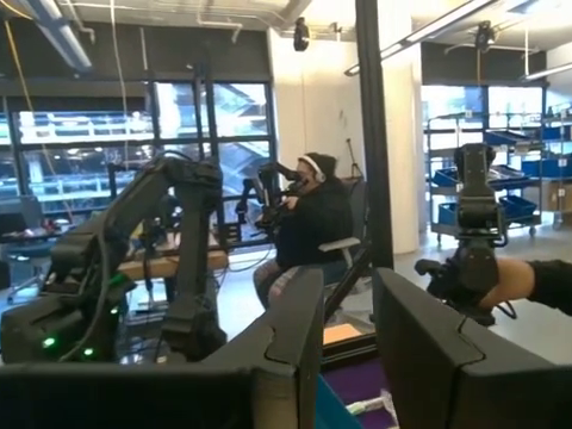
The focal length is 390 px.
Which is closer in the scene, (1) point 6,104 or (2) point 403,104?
(1) point 6,104

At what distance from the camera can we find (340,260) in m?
2.364

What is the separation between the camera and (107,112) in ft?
14.154

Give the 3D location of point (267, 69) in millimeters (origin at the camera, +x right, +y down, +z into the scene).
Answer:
(-216, -1786, 4812)

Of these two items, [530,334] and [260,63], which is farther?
[260,63]

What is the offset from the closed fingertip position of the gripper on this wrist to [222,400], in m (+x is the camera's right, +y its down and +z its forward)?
(-0.025, -0.003, -0.073)

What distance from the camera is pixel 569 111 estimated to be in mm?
4852

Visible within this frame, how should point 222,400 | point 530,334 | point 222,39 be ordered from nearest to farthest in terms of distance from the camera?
1. point 222,400
2. point 530,334
3. point 222,39

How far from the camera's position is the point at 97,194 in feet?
14.049

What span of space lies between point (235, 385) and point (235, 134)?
4.971 m

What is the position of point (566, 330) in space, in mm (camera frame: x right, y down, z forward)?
(2001, 830, 2563)

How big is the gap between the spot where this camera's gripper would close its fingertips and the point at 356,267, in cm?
65.7

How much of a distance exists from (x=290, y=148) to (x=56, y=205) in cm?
262.6

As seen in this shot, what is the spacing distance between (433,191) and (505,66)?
204.4 centimetres

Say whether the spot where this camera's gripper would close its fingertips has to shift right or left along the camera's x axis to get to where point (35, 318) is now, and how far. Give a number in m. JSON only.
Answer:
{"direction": "left", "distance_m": 0.295}

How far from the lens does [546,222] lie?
16.482 feet

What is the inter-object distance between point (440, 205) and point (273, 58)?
2.777m

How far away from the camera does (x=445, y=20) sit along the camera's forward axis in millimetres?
3332

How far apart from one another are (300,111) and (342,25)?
1183 millimetres

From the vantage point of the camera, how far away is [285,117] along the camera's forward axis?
484.0 cm

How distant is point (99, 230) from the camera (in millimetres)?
520

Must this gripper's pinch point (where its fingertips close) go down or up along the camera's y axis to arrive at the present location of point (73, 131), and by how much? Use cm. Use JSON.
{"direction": "up", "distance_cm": 88.3}

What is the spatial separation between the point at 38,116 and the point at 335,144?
3.262m

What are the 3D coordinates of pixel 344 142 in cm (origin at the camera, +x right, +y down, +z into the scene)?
(77.9, -93.9, 500.8)

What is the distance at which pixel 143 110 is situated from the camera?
14.549 feet

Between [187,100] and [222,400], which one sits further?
[187,100]

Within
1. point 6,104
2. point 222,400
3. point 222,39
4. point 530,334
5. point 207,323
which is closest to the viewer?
point 222,400
